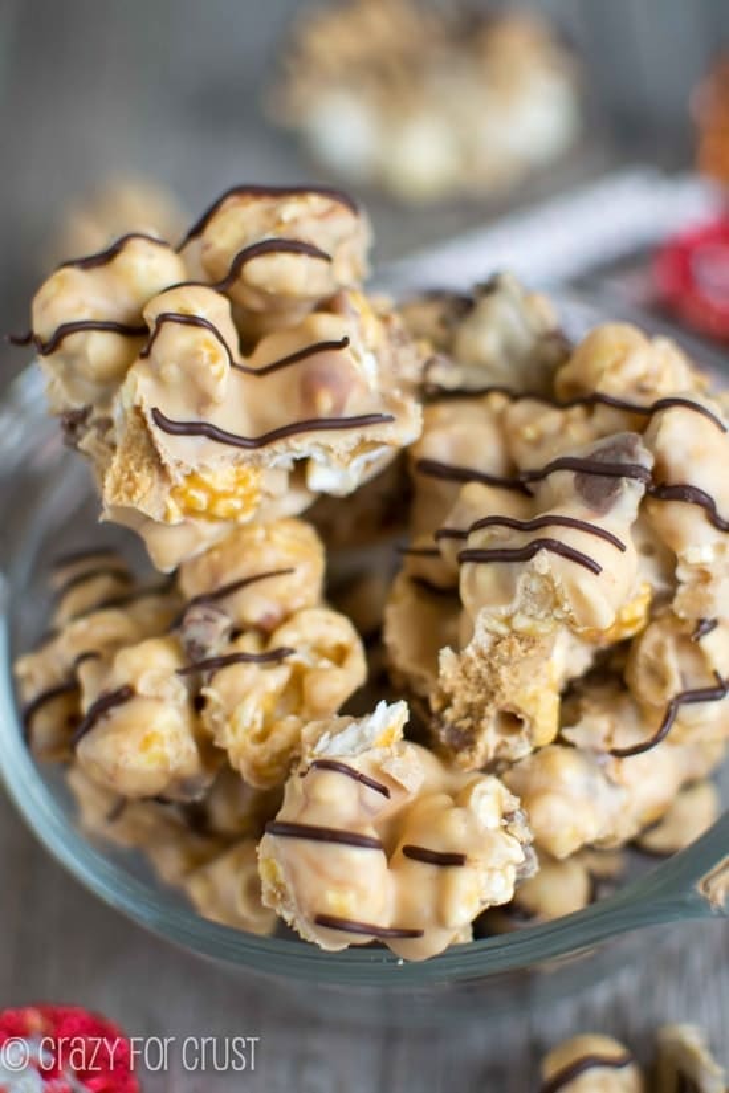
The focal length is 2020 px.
<question>Estimate the distance between the camera and the dark chocolate stripe @ (267, 436).</question>
<answer>Roughly 348 mm from the viewpoint.</answer>
<question>How far into the scene is the caramel coated popcorn @ (228, 368), counting from the camera?</question>
<answer>It's about 346 mm away.</answer>
<question>Estimate depth: pixel (101, 657).</question>
<answer>Maybe 375 mm.</answer>
<question>What's the z-distance of pixel (65, 394) from the camera?</question>
<answer>Pixel (65, 394) sits about 359 mm away.</answer>
<question>Please tell me the depth of pixel (237, 545) as seen from the camera.</question>
<answer>About 364 mm.</answer>
